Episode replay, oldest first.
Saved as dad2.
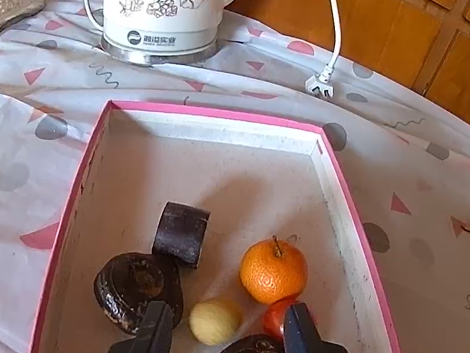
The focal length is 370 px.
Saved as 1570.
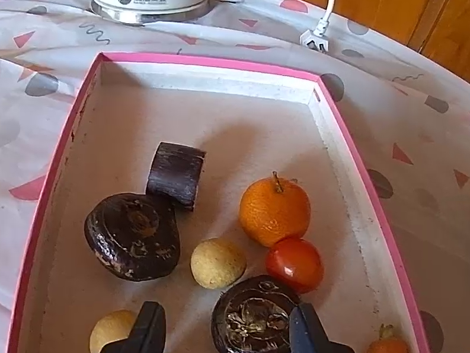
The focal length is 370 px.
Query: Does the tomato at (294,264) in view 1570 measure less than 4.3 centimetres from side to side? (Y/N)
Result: Y
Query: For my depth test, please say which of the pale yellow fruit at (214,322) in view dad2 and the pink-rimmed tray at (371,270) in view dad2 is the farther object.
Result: I'd go with the pink-rimmed tray.
